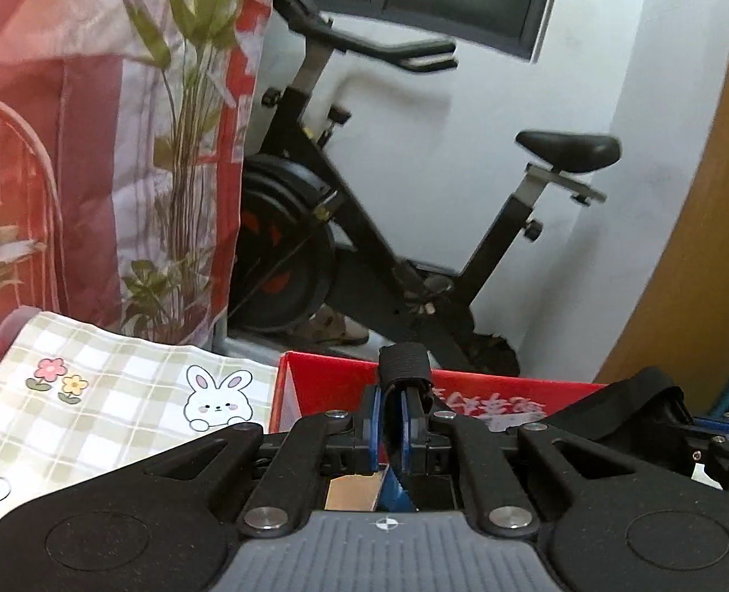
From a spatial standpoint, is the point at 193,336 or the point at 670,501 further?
the point at 193,336

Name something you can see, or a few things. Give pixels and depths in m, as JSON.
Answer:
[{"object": "black exercise bike", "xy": [351, 210], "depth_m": 1.005}, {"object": "rounded black cloth", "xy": [633, 409], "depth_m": 0.187}, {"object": "wooden door", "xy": [728, 199], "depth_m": 0.483}, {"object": "green checked tablecloth", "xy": [117, 392], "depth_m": 0.370}, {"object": "open red strawberry box", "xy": [328, 392], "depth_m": 0.314}]

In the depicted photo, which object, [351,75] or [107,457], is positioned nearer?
[107,457]

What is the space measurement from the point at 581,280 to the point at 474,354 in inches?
16.09

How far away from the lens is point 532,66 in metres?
0.99

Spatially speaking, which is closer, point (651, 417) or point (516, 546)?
point (516, 546)

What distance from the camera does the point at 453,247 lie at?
4.175ft

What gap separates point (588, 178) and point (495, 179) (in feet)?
0.97

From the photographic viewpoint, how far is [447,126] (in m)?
1.12

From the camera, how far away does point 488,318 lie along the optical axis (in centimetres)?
136.6

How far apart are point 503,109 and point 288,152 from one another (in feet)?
2.04

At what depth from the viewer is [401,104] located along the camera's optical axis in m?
1.12

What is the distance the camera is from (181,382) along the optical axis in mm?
411

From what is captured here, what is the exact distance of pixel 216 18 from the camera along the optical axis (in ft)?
1.86

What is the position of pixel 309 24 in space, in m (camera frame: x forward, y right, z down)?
(0.640, -0.108, -0.498)

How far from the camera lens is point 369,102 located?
1132 millimetres

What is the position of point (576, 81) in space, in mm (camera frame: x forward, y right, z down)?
(973, 606, -626)

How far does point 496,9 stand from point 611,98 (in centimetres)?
45.0
